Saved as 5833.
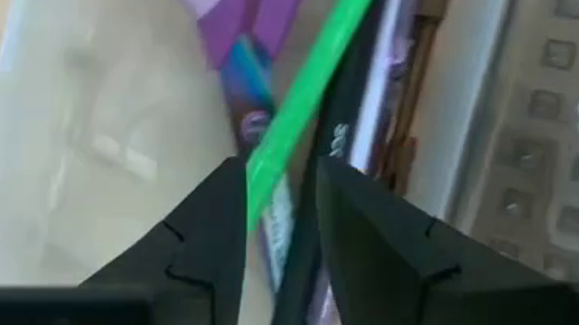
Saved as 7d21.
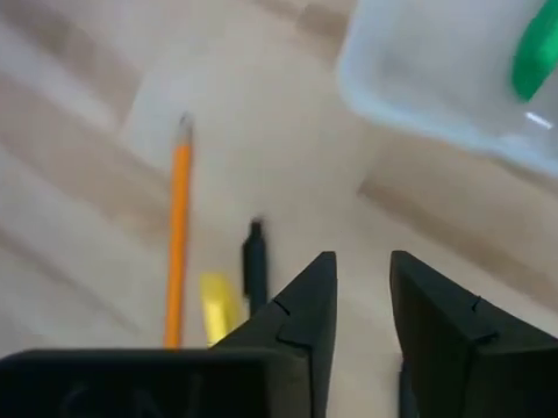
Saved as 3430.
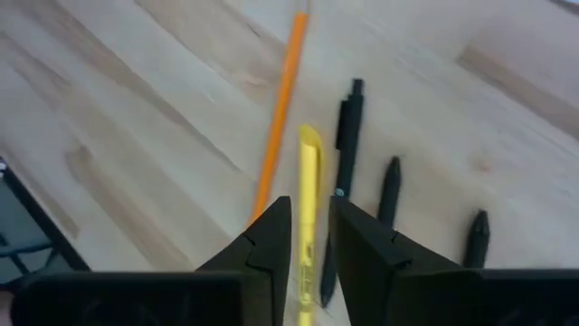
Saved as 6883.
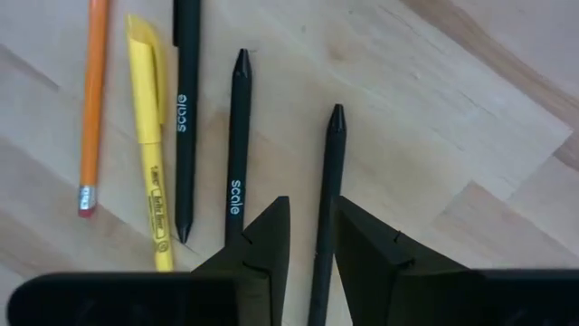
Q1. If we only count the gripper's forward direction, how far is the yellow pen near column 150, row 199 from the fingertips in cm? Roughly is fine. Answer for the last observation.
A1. roughly 4 cm

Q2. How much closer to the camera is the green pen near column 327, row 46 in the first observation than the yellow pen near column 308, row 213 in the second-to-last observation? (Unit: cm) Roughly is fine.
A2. 3 cm

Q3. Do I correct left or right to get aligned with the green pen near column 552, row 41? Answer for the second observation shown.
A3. right

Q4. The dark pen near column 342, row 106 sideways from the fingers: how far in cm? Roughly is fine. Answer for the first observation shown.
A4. 2 cm to the right

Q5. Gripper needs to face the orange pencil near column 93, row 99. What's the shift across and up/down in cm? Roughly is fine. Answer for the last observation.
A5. 11 cm to the left / 3 cm up

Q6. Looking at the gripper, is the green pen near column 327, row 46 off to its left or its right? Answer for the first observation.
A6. right

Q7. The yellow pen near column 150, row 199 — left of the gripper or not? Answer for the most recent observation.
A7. yes

